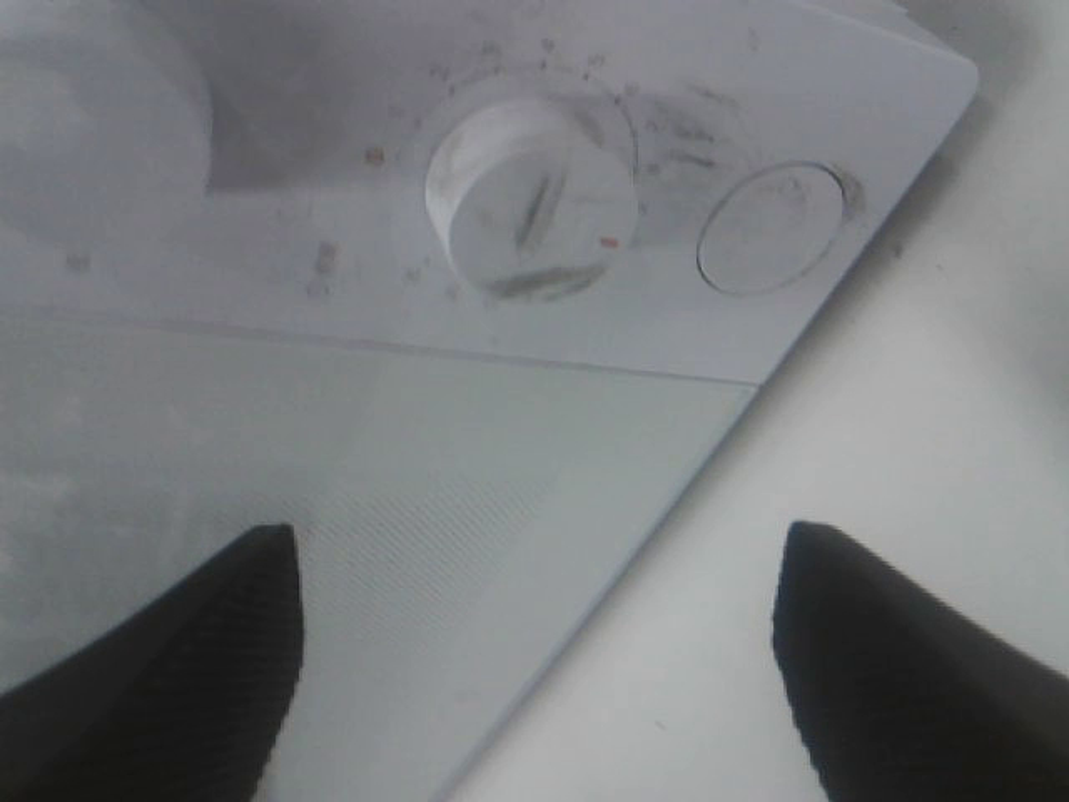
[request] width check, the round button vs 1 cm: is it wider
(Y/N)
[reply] Y
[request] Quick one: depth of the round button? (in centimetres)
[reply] ~18.6 cm
